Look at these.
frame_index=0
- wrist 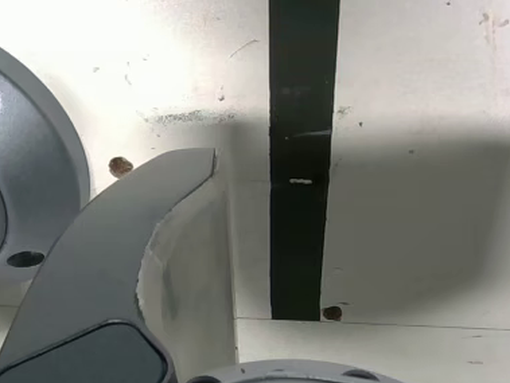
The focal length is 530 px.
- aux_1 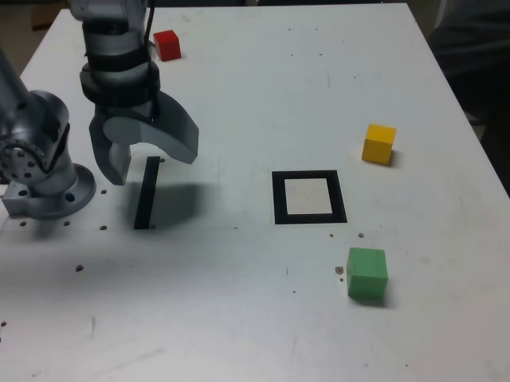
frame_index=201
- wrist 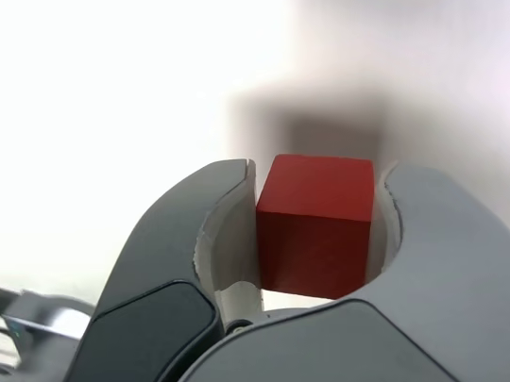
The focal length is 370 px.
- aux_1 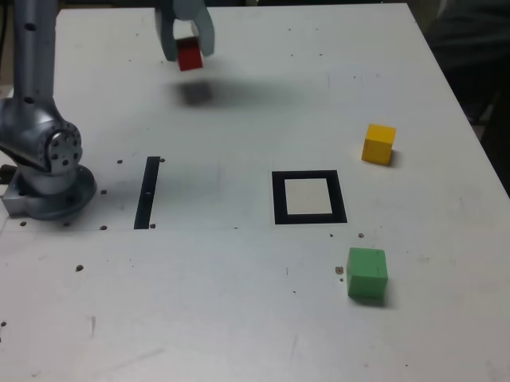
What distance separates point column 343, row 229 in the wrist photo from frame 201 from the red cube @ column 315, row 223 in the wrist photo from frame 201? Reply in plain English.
Measured point to point, point column 343, row 229 in the wrist photo from frame 201 and the red cube @ column 315, row 223 in the wrist photo from frame 201 are 9 millimetres apart.
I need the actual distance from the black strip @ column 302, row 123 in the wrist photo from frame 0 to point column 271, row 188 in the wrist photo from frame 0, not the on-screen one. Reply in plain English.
Straight-line distance, the black strip @ column 302, row 123 in the wrist photo from frame 0 to point column 271, row 188 in the wrist photo from frame 0: 27 millimetres.
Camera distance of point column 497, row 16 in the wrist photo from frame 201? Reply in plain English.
Measured from the camera, point column 497, row 16 in the wrist photo from frame 201 is 151 millimetres away.
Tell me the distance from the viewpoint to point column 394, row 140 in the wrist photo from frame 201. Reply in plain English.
In camera coordinates, point column 394, row 140 in the wrist photo from frame 201 has a depth of 191 millimetres.
